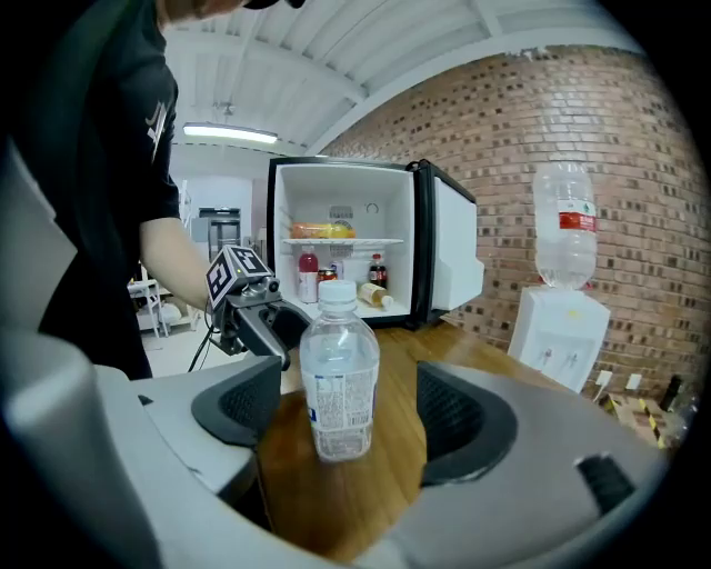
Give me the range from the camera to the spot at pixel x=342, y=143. 1.794 m from the camera.
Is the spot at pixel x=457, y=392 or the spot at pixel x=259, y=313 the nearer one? That would be the spot at pixel x=457, y=392.
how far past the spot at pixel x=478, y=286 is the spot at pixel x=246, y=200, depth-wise It's 3.322 m deeper.
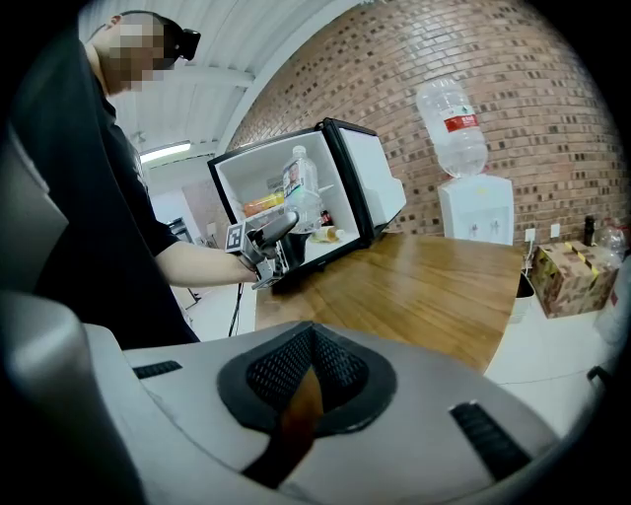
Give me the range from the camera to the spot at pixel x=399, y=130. 0.799 m from the camera.
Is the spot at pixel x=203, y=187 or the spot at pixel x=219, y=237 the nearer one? That would be the spot at pixel x=203, y=187.
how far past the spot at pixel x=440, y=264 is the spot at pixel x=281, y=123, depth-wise It's 1.035 m deeper.
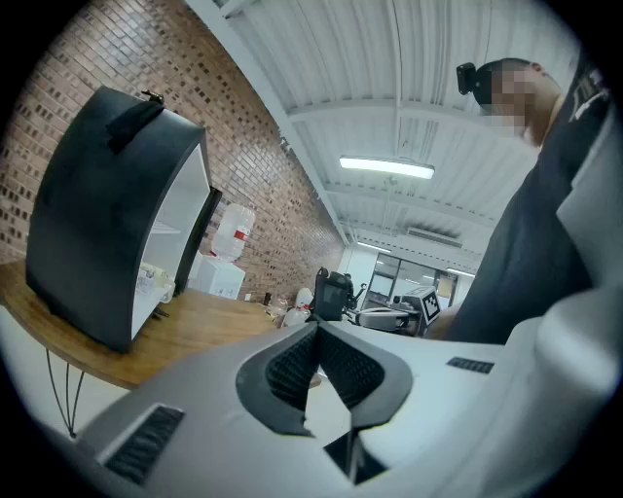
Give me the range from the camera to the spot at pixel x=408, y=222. 3.279 m from the camera.
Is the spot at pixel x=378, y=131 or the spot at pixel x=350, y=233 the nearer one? That would be the spot at pixel x=378, y=131.
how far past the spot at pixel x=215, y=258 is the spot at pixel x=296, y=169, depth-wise It's 1.056 m deeper.
